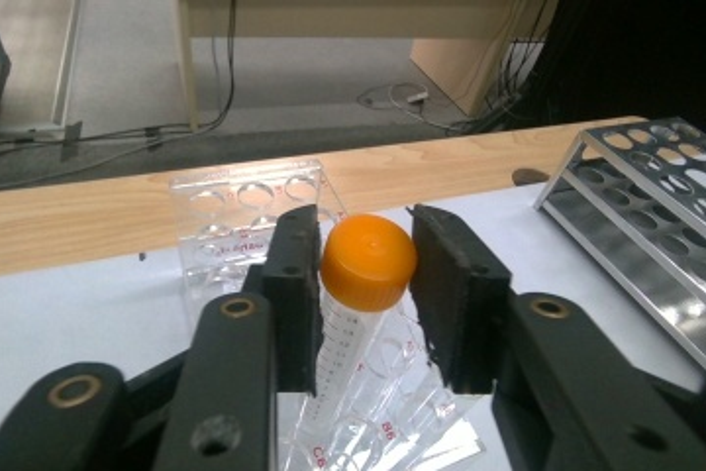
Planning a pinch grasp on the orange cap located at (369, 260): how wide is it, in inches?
approximately 0.8 in

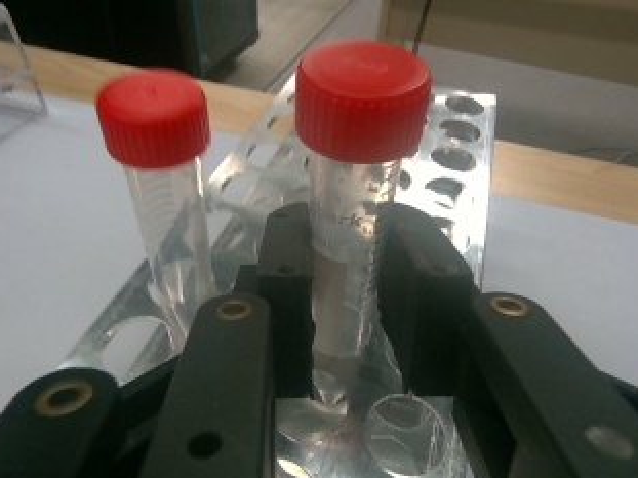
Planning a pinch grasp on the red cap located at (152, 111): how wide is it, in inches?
approximately 0.8 in

